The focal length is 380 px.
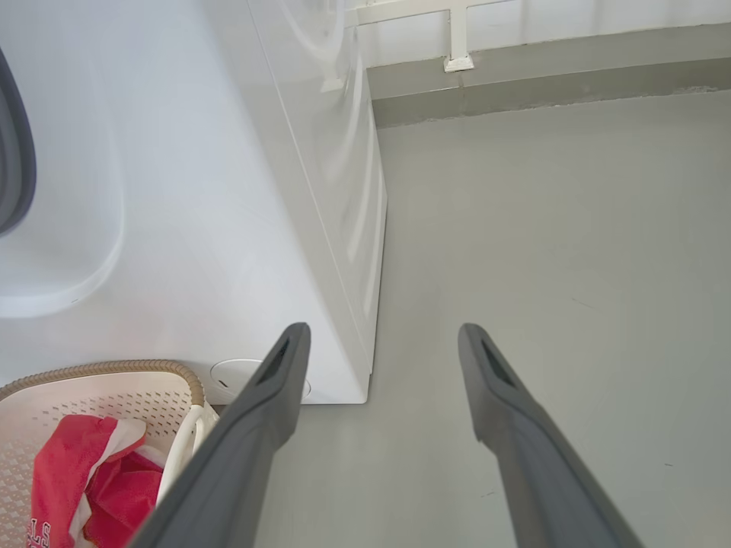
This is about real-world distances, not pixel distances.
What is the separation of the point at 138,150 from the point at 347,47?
1.085 feet

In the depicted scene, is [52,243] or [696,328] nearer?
[52,243]

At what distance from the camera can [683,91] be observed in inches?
34.86

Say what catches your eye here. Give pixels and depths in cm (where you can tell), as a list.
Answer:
- grey skirting band (609, 61)
- smooth grey floor (609, 266): 55.7 cm
- white front-loading washing machine (204, 199): 24.3 cm

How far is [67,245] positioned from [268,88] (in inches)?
8.84

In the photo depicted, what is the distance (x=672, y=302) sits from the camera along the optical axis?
49.1cm

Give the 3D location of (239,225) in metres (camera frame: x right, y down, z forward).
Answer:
(-0.084, -0.032, 0.255)

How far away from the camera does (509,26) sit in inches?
42.49

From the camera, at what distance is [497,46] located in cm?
111.5

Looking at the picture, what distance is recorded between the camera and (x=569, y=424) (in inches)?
15.91

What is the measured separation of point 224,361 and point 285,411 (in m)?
0.337

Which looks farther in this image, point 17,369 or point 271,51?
point 17,369

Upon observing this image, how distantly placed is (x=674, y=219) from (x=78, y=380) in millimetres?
877

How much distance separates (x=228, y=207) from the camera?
246mm

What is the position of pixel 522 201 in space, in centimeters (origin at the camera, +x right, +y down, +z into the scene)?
(29.5, -13.6, 70.9)

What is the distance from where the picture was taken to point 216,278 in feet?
0.970

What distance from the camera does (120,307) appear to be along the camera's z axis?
33.5cm

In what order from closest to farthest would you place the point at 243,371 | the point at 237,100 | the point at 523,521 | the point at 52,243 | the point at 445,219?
the point at 523,521 → the point at 237,100 → the point at 52,243 → the point at 243,371 → the point at 445,219
